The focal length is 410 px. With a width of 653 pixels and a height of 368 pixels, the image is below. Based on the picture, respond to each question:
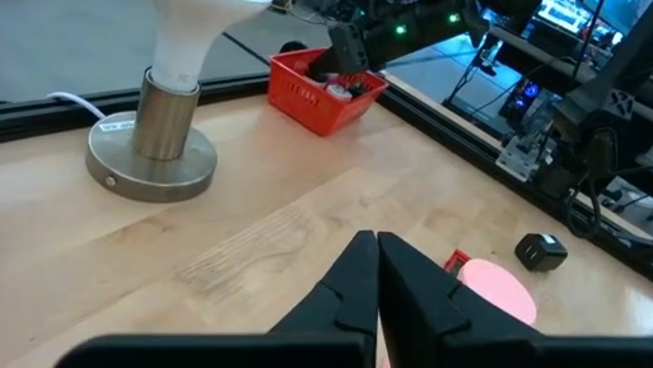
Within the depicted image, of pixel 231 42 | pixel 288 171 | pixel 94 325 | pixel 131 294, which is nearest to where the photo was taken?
pixel 94 325

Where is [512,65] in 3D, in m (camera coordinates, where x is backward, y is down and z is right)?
(-0.988, -0.290, 0.456)

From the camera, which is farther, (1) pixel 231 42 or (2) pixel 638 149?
(1) pixel 231 42

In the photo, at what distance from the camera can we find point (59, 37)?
216.3cm

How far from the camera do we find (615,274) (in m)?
0.510

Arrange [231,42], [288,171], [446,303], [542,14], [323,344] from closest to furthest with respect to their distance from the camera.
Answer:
[323,344]
[446,303]
[288,171]
[542,14]
[231,42]

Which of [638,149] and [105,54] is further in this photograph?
[105,54]

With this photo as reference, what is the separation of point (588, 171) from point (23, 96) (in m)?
1.984

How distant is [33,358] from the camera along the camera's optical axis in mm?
200

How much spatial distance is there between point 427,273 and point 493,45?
1.079 metres

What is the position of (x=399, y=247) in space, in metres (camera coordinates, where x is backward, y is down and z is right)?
(-0.094, 0.014, 0.016)

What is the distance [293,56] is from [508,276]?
1.279ft

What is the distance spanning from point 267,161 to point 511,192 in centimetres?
36.6

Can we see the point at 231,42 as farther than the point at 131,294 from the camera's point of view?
Yes

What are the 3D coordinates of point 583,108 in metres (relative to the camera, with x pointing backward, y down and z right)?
(-0.519, -0.097, 0.332)

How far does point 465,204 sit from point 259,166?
0.857 feet

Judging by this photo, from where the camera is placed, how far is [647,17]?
0.472m

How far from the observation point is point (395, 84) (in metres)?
0.734

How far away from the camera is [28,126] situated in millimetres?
308

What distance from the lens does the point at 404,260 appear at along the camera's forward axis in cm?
8.6

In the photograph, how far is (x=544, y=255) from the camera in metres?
0.426

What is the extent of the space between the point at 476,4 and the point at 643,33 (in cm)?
21.7

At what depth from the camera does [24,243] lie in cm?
24.3
